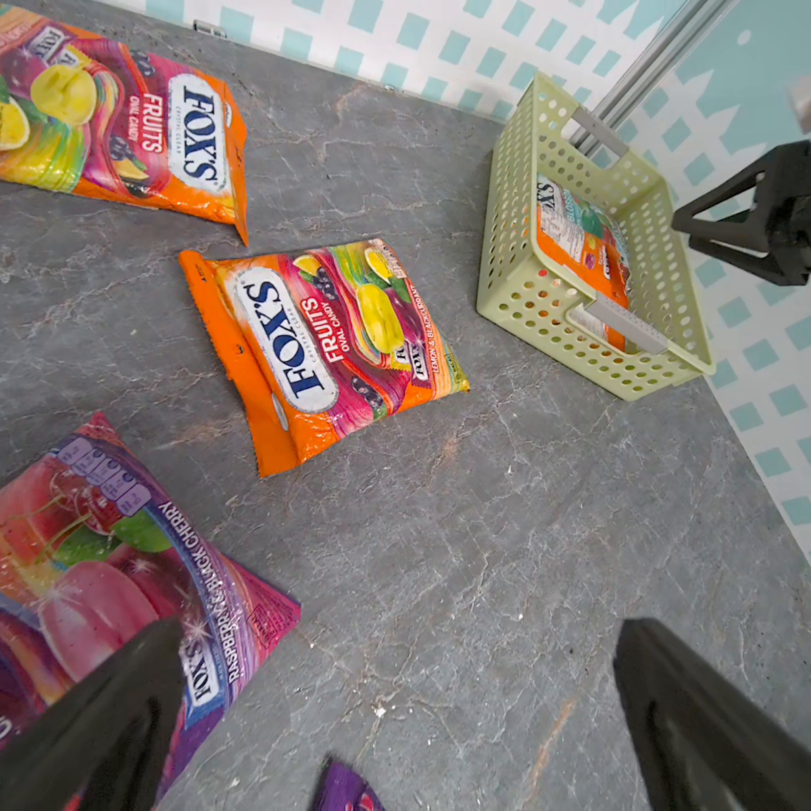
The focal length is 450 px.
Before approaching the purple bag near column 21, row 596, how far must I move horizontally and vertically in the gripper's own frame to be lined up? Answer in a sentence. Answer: The gripper should go 133 mm to the left and 45 mm down.
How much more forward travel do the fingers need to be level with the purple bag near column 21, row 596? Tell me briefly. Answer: Something like 51 mm.
